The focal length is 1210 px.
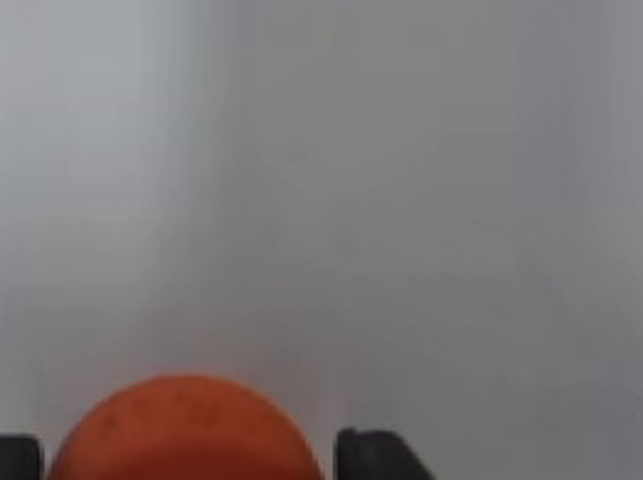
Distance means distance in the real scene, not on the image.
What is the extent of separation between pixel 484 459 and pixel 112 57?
59mm

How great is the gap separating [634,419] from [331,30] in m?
0.053

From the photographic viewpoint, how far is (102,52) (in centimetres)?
13.0

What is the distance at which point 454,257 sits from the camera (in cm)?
13.2

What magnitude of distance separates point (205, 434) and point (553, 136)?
52 mm

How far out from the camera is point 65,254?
13.0 cm

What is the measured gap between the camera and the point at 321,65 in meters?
0.131

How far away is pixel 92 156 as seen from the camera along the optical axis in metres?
0.130

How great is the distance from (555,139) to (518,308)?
1.8 centimetres

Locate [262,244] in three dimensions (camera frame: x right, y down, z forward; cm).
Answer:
(-0.6, 0.1, 13.1)

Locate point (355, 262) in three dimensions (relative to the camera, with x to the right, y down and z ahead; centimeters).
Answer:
(0.4, 0.2, 13.2)

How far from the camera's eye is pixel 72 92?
130 mm

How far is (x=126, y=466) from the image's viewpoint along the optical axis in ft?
0.344

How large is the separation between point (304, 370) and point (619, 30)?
0.049 metres

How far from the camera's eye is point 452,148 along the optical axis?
13.2 cm

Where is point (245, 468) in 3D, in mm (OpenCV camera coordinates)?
(-7, 20, 105)

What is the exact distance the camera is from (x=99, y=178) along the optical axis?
0.427 feet
